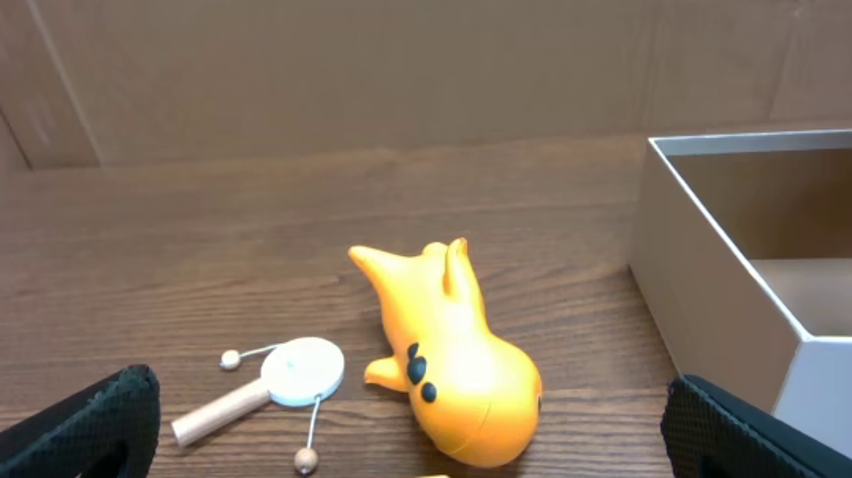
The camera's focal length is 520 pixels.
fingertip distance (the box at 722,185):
33cm
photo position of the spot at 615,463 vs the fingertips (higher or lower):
lower
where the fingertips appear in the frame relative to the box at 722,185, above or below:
below
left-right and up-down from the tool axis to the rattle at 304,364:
left: 7cm; down: 15cm
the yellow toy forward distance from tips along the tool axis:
11cm
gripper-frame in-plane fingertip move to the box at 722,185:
right: 21cm; down: 6cm
